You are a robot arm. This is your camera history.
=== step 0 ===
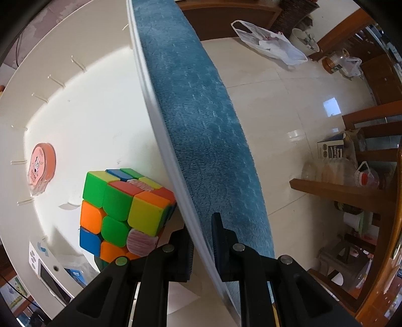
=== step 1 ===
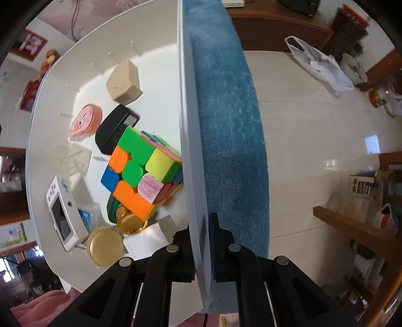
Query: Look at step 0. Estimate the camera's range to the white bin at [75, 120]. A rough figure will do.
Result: 119 mm
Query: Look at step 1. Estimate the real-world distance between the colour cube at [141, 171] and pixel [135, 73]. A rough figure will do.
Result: 147 mm
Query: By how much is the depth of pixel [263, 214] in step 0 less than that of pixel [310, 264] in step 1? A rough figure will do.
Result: 604 mm
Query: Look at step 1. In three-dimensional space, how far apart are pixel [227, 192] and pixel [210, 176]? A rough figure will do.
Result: 23 mm
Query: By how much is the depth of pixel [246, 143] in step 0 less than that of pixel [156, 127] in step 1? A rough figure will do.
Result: 24 mm
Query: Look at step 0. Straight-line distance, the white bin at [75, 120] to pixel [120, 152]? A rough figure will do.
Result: 76 mm
